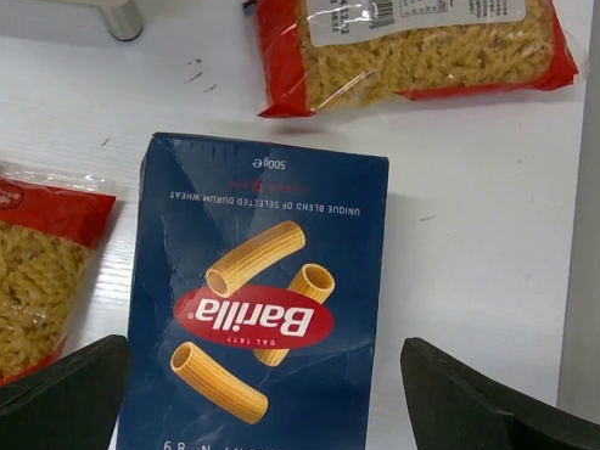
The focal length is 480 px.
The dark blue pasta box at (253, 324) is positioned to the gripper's left.
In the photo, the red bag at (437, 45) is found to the right of the gripper.
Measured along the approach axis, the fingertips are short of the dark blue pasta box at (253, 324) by 7.4 cm.
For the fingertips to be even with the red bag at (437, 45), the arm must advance 23.6 cm.
